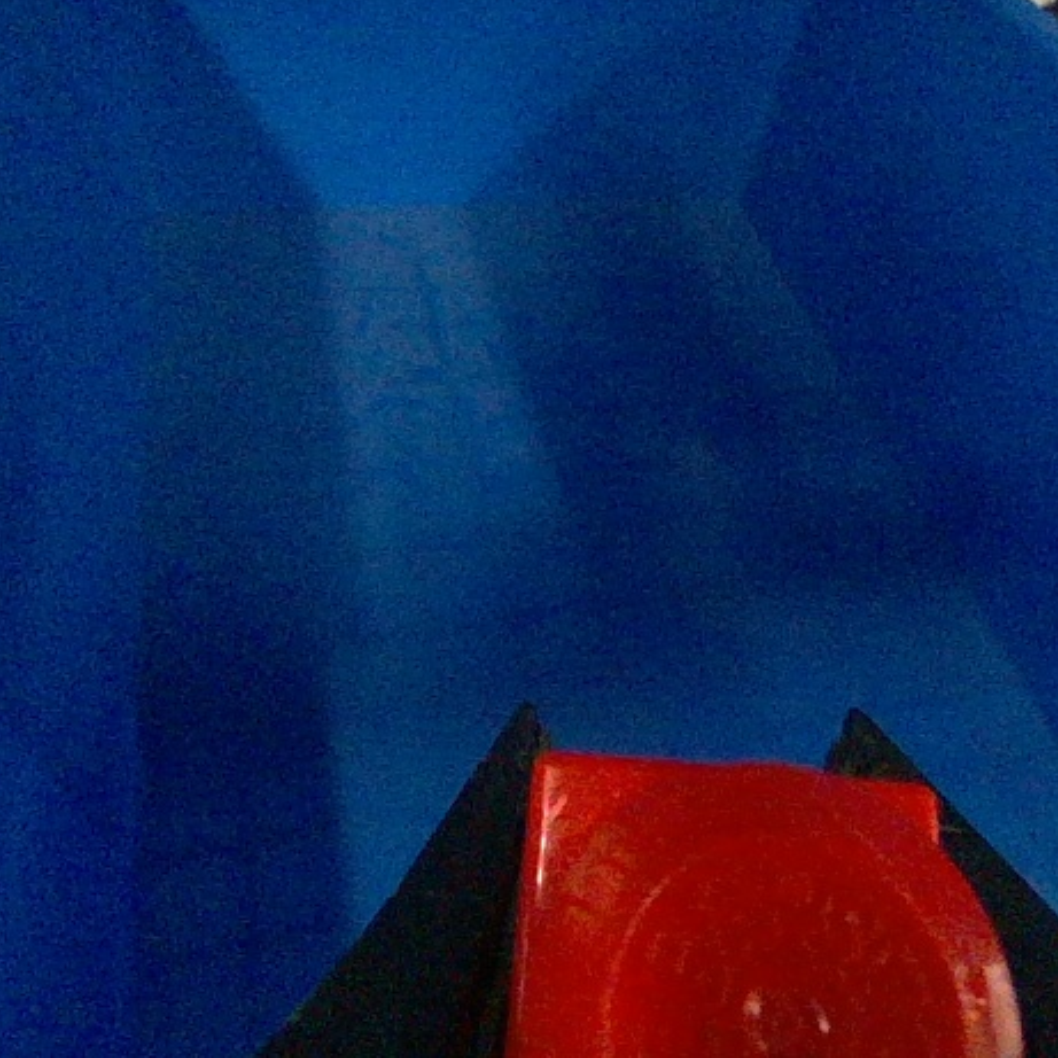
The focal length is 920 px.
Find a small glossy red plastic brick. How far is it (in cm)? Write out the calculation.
Pixel: (717, 909)
Edges: (519, 905), (978, 905)
Apparent size = 978 - 519 = 459 px
Actual size ≈ 3.3 cm
Depth = focal length × actual size / apparent size = 920 × 3.3 / 459 = 6.6 cm
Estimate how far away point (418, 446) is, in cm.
38.6
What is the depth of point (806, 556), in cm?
38.5
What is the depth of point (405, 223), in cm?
47.2
